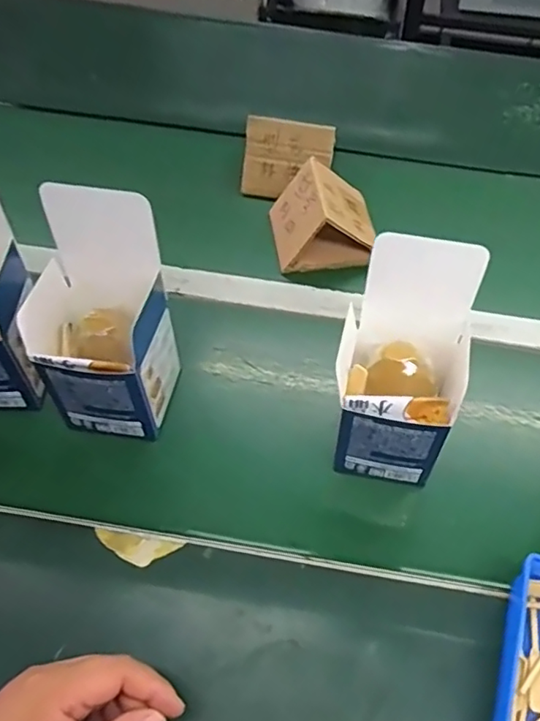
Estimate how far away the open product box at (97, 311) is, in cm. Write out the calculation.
Edge pixels: (101, 188), (102, 434)
Actual span ≈ 19.5 cm
Span in the image = √((102 - 101)² + (434 - 188)²) = 246 px
Focal length ≈ 580 px
Distance from the camera = focal length × actual span / span in the image = 580 × 19.5 / 246 = 46.0 cm
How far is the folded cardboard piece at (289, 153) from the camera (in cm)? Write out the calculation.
Edge pixels: (243, 157), (332, 157)
Actual span ≈ 10.6 cm
Span in the image = 332 - 243 = 89 px
Distance from the camera = focal length × actual span / span in the image = 580 × 10.6 / 89 = 69.1 cm
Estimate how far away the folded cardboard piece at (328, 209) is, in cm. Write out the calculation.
Edge pixels: (313, 157), (313, 271)
Actual span ≈ 12.6 cm
Span in the image = 271 - 157 = 114 px
Distance from the camera = focal length × actual span / span in the image = 580 × 12.6 / 114 = 64.1 cm
